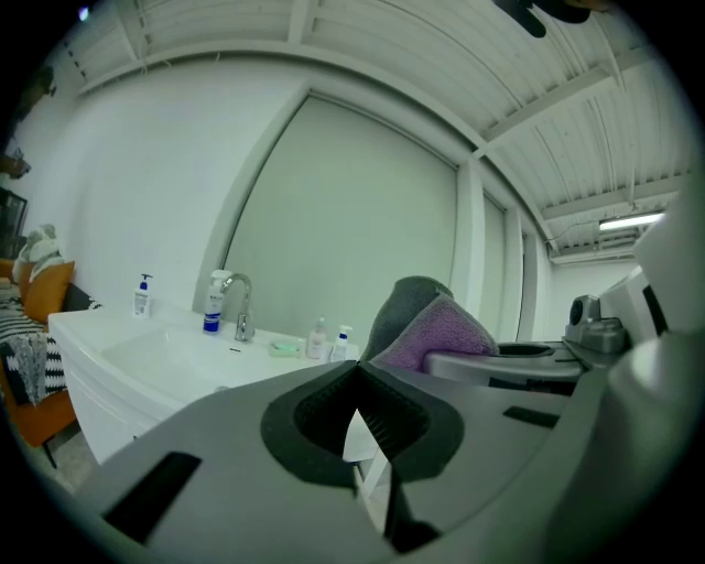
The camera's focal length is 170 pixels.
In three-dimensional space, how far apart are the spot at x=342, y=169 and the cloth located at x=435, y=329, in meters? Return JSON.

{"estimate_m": 1.163}

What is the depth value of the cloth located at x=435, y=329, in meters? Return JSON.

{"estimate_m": 0.120}

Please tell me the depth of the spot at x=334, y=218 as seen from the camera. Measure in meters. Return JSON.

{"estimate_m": 0.953}

